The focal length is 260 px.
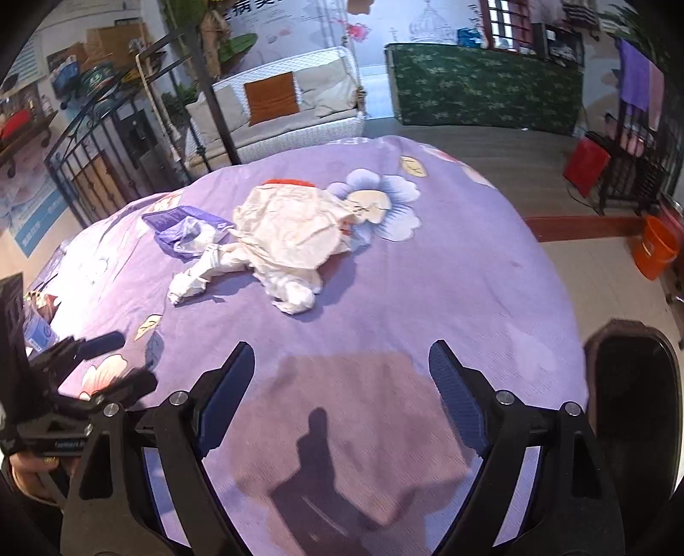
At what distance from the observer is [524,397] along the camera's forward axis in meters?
0.129

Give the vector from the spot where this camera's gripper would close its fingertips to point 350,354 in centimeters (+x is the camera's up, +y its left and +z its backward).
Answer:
(-2.1, -0.4, -6.0)

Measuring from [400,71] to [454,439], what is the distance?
2.266 meters

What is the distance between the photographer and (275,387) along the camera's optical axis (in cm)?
18.0

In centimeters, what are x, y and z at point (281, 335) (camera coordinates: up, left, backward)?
(-4.9, 5.3, -21.7)

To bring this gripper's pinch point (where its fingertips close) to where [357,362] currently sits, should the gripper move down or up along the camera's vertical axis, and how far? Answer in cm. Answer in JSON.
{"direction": "down", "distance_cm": 2.5}

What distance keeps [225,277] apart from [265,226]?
8.5 centimetres

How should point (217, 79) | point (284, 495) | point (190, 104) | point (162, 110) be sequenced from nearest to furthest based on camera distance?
point (284, 495) → point (162, 110) → point (190, 104) → point (217, 79)

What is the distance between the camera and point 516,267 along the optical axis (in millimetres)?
195

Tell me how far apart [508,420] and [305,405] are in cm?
13.9

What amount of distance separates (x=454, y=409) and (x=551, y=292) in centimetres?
16.1

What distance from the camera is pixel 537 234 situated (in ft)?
3.272

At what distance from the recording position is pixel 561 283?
6.95 inches

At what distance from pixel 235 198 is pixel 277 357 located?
306 mm

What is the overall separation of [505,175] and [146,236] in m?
1.598

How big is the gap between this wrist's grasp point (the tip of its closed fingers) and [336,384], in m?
0.059

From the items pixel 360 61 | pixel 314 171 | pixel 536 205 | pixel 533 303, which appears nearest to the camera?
pixel 533 303

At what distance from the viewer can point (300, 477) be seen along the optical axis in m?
0.128

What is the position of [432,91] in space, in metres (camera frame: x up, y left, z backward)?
(1.491, -0.712, -1.636)

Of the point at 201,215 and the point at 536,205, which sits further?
the point at 536,205

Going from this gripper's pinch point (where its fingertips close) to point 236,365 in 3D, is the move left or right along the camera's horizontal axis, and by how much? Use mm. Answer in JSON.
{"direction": "left", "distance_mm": 44}

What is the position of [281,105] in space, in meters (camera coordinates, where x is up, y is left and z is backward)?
(1.162, 0.422, -1.471)

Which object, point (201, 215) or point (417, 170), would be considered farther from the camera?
point (201, 215)

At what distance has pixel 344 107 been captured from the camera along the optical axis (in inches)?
46.94

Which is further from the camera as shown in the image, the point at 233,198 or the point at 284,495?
the point at 233,198

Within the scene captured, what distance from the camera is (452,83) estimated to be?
5.094 feet

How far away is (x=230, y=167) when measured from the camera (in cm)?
46.4
